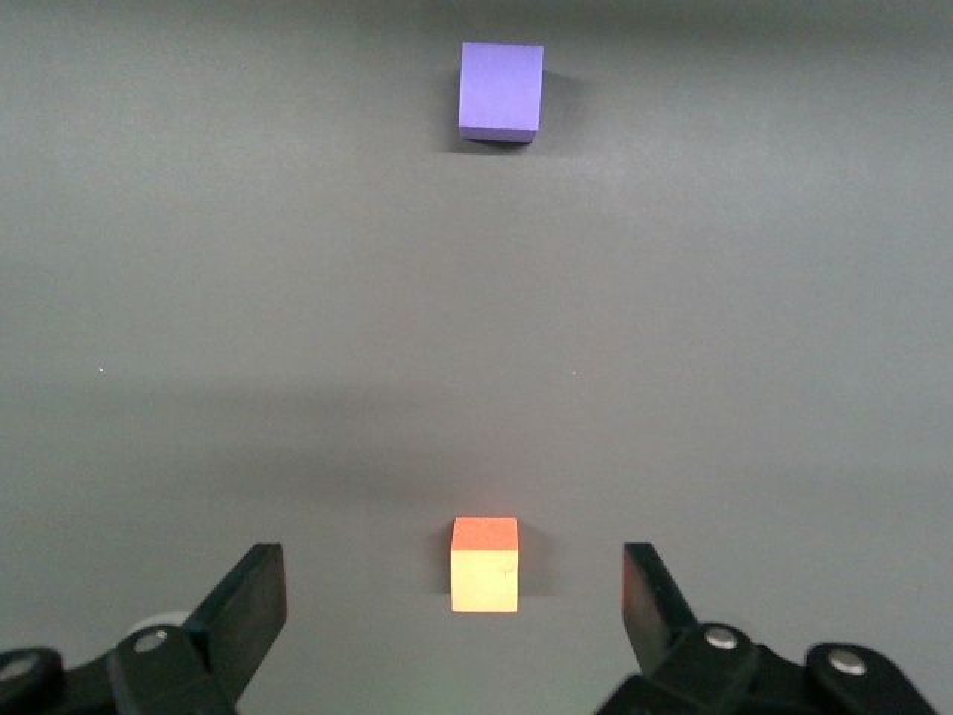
So if the orange block near (484, 550) were to go to where the purple block near (501, 75) is, what's that move in the camera's left/right, up/down and forward/back?
1.2 centimetres right; 38.1 centimetres up; 8.7 centimetres back
From this view, does the purple block near (501, 75) appear wider than 10 centimetres? Write 1 for yes and 0 for no.
0
Suppose the fingers open to 3.9 centimetres. Is the orange block near (484, 550) too wide to slip between them? Write 1 for yes and 0 for no.
1
